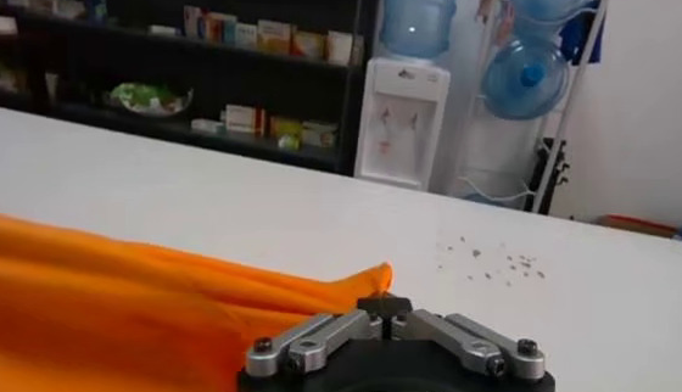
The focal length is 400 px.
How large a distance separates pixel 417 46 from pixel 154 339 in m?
1.420

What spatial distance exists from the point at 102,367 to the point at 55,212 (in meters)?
0.252

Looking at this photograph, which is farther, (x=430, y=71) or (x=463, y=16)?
(x=463, y=16)

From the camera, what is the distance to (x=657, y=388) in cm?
28.3

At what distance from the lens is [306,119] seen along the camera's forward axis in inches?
74.96

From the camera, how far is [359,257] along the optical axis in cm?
40.9

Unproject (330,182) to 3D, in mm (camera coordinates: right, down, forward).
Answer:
(-14, -20, 583)

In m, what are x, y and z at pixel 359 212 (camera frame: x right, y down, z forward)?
(0.025, 0.021, 0.504)

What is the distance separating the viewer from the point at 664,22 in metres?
1.477

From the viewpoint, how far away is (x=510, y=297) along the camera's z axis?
37.1 cm

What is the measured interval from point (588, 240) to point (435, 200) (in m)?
0.206

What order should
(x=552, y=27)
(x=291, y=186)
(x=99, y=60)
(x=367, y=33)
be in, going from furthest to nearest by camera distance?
(x=99, y=60), (x=367, y=33), (x=552, y=27), (x=291, y=186)

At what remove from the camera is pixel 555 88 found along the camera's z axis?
128.1 cm

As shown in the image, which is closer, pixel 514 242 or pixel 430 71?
pixel 514 242

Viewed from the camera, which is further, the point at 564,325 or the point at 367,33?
the point at 367,33

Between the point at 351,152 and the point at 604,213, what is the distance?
4.013 ft

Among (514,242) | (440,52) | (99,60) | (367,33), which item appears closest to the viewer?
(514,242)

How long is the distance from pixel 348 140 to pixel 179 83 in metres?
0.891

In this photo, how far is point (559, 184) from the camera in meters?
1.732

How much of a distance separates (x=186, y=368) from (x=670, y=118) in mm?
2037

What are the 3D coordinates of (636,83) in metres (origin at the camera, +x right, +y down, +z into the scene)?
(1.213, -0.463, 1.572)

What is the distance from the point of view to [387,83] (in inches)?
56.20

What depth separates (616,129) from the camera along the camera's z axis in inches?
65.09
